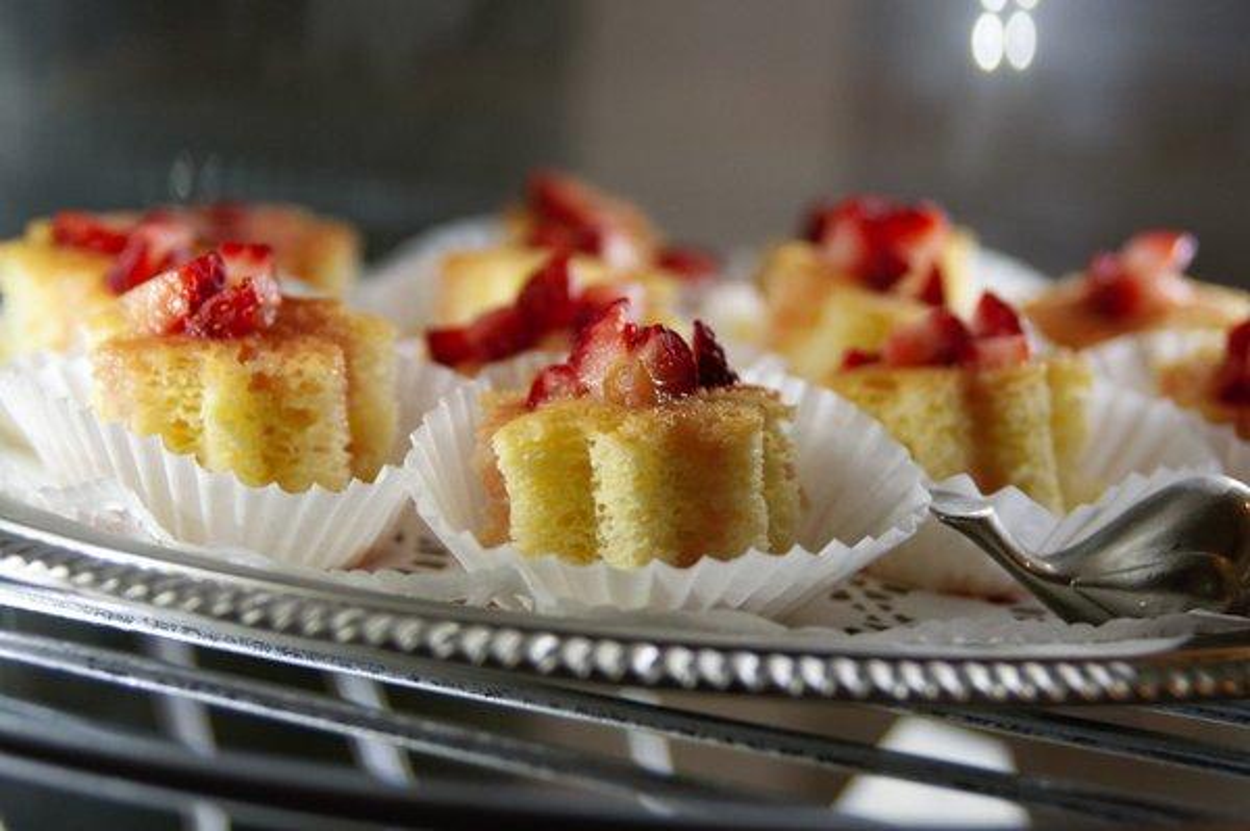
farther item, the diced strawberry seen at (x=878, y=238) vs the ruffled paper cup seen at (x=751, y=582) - the diced strawberry
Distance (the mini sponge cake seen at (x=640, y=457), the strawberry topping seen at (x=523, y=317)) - 3.0 inches
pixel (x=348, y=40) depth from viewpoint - 22.1 inches
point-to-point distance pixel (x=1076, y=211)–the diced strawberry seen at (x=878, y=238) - 6.4 inches
